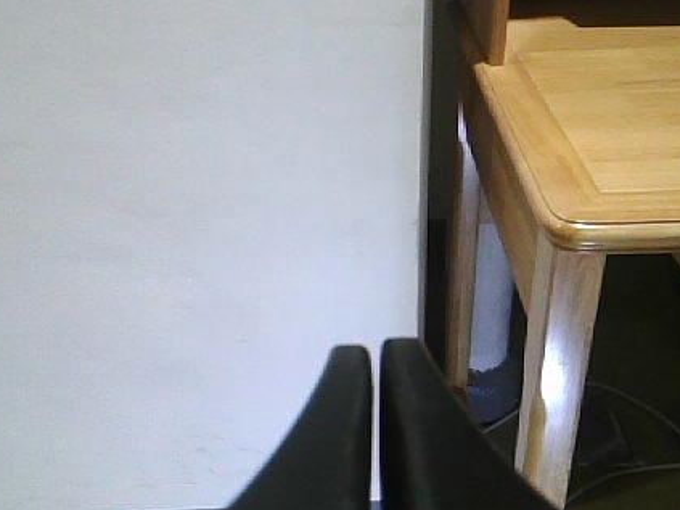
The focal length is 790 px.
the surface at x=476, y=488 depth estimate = 8.0 centimetres
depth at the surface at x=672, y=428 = 137.4 centimetres
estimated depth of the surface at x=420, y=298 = 94.2 centimetres
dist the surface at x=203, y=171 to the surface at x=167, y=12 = 17.0 centimetres
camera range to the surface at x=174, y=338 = 96.3 centimetres
